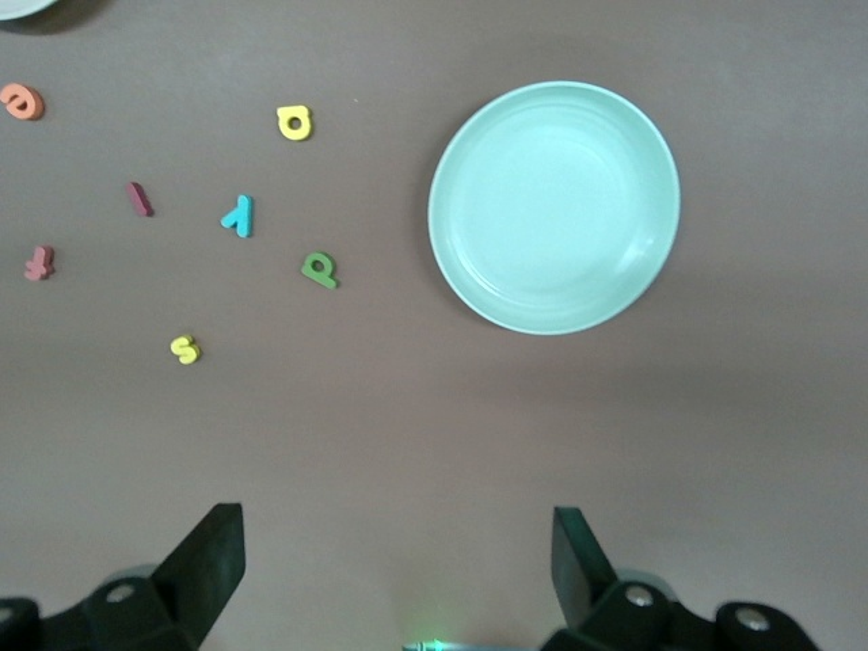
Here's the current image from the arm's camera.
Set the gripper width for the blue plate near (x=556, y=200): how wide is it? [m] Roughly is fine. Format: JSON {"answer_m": 0.20}
